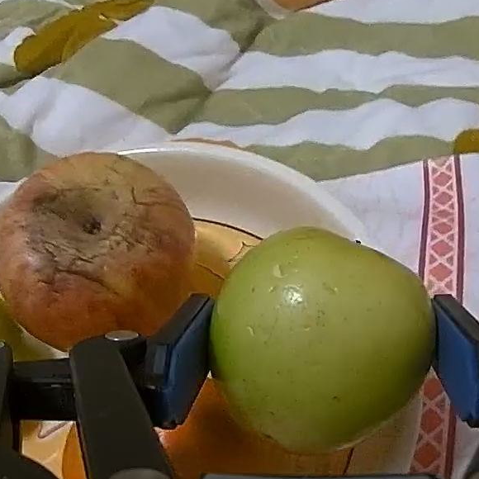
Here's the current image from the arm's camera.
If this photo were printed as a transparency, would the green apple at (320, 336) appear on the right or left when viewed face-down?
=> left
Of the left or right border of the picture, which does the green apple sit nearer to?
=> right
